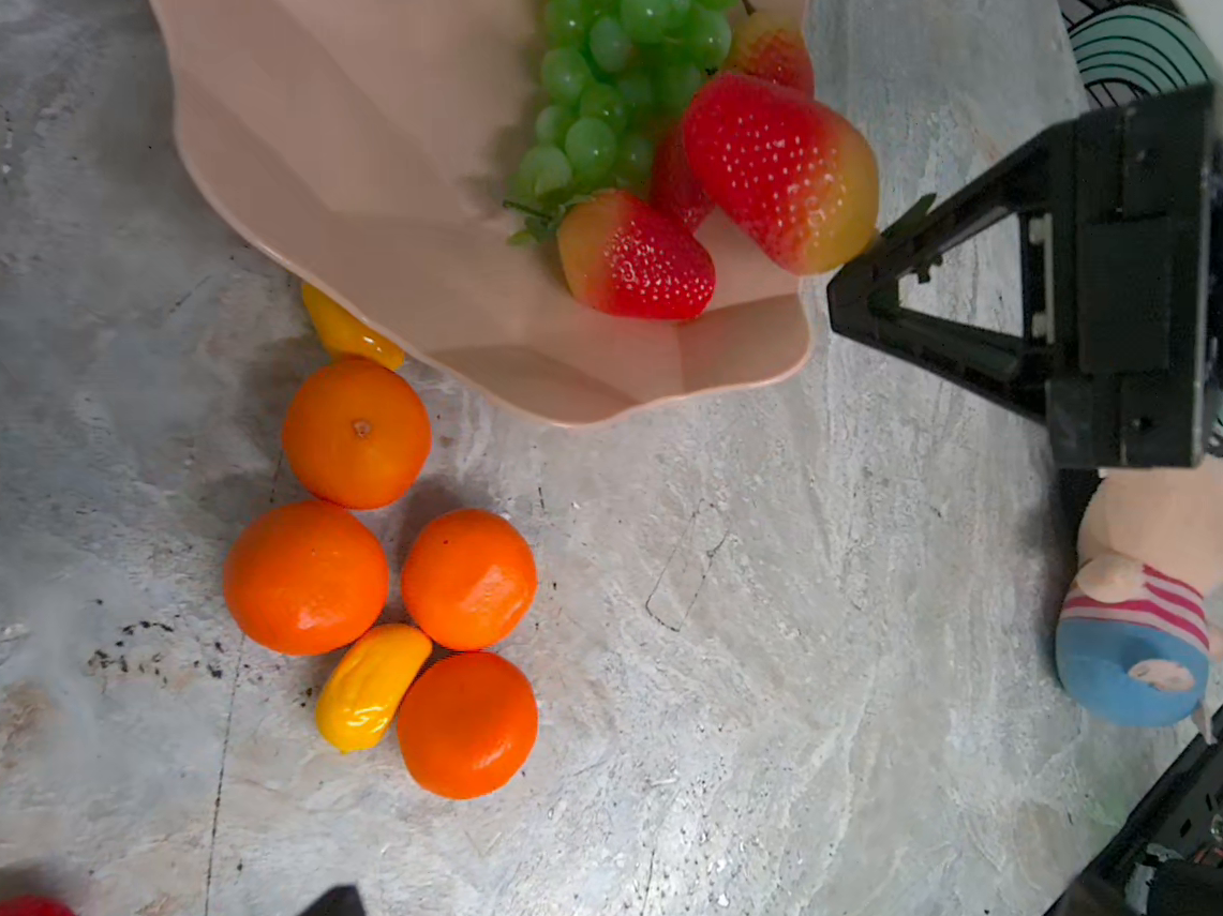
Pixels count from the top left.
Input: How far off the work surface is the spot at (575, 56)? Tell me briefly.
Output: It's 4.1 cm up.
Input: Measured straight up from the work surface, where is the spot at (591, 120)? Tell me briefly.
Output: Its height is 4.6 cm.
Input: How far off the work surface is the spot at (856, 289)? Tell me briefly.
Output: Its height is 12.1 cm.
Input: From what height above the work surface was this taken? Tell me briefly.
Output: It's 26.8 cm up.
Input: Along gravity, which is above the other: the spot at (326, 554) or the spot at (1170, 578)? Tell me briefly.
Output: The spot at (1170, 578) is higher.
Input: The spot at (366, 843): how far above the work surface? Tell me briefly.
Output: It's 0.0 cm up.
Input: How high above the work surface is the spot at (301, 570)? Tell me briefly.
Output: It's 3.1 cm up.
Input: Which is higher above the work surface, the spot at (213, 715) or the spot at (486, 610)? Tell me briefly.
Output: It's the spot at (486, 610).
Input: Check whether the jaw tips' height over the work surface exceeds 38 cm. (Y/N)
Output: N
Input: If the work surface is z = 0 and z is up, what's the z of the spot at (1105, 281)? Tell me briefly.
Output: Its height is 19.8 cm.
